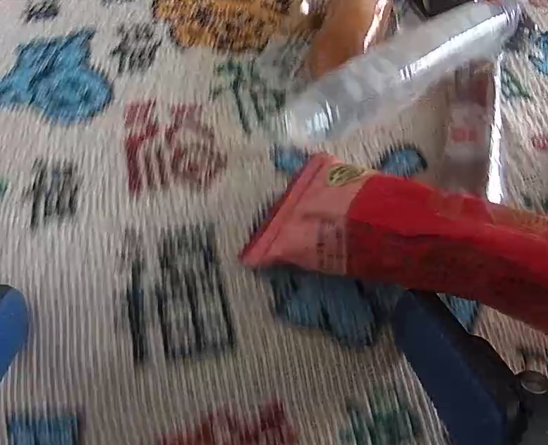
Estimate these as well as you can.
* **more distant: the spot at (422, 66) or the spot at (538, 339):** the spot at (422, 66)
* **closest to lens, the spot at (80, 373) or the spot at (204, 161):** the spot at (80, 373)
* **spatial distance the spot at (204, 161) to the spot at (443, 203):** 7.3 cm
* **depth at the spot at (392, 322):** 11.3 cm
